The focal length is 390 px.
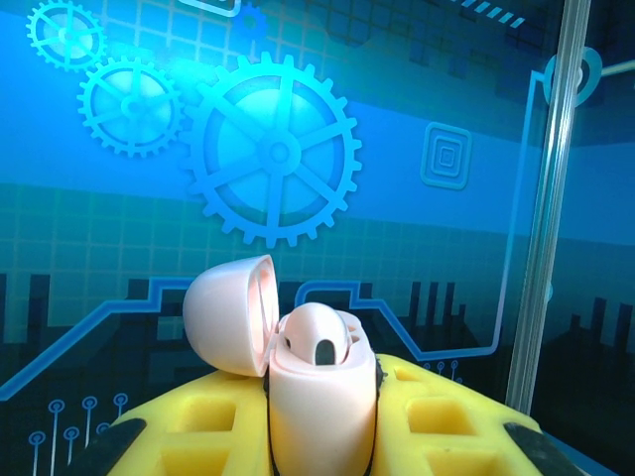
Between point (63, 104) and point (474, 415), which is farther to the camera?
point (63, 104)

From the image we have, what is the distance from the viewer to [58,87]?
0.46 m

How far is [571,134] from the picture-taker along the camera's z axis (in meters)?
0.80

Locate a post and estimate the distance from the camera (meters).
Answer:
[544, 228], 0.825 meters

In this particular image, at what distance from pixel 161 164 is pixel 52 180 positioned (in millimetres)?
129

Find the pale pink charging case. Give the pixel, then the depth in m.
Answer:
[322,426], 0.065 m

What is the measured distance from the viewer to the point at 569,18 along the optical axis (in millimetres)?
805

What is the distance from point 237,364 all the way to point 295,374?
1.2cm

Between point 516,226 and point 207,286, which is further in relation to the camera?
point 516,226

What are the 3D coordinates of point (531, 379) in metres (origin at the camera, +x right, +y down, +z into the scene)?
(0.469, 0.311, 0.839)

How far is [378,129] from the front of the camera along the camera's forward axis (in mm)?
659

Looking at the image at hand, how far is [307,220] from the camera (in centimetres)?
61.9

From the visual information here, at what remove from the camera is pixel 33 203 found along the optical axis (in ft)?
1.52

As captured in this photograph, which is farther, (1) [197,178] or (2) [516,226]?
(2) [516,226]

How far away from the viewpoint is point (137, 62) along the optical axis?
19.49 inches

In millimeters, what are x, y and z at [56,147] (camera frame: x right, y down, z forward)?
(-319, -110, 466)

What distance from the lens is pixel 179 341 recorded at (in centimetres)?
55.0

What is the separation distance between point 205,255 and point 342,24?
421mm

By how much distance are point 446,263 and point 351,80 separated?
38.5 centimetres
